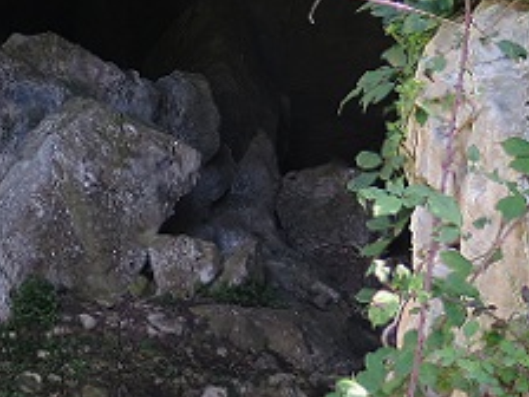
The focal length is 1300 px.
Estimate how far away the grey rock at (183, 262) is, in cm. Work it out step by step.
Opposite edges: (147, 265), (219, 265)
Physical size ≈ 31.2 cm
Apparent size = 219 - 147 = 72 px
Depth = focal length · physical size / apparent size = 1300 · 31.2 / 72 = 563.3 cm
